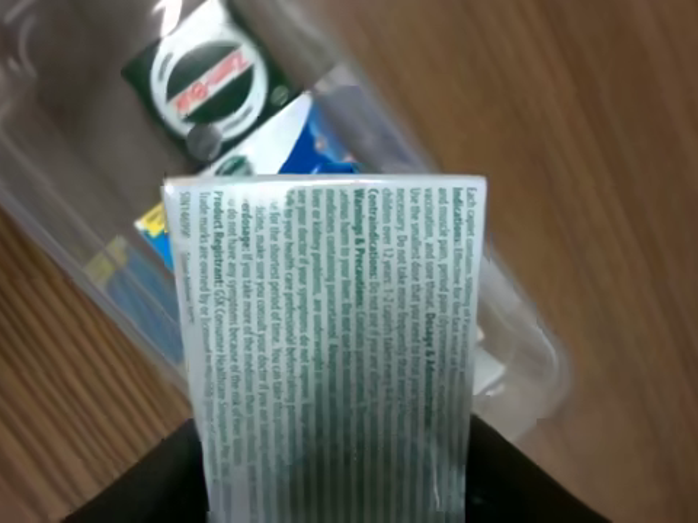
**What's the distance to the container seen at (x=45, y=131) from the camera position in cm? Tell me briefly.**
Maybe 25.3 centimetres.

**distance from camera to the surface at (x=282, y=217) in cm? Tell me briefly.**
6.7 centimetres, roughly.

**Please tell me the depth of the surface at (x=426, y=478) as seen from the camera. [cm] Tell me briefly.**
Depth: 7.6 centimetres.

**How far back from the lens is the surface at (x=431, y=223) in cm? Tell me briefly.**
Estimated at 6.8 centimetres.

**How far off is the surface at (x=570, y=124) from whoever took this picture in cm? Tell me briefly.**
The camera is 29.4 centimetres from the surface at (x=570, y=124).

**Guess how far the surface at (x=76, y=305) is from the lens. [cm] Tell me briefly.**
That's 26.9 centimetres.

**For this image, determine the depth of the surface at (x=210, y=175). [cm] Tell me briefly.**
Its depth is about 23.7 centimetres.

